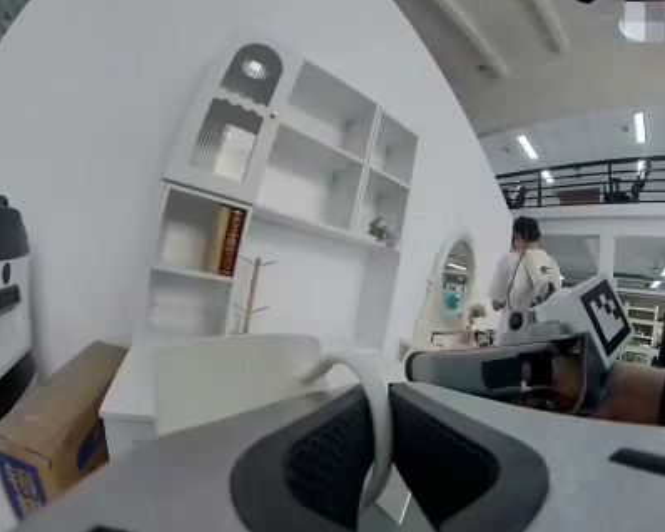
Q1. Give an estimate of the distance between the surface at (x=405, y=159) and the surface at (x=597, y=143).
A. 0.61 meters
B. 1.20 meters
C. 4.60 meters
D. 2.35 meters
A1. C.

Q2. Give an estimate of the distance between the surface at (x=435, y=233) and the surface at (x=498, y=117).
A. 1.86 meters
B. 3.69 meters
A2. B.

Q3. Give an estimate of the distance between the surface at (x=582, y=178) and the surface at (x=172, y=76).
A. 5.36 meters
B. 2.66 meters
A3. A.

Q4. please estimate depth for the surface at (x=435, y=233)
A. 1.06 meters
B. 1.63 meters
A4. B.

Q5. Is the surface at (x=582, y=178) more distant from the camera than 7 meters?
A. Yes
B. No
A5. B.

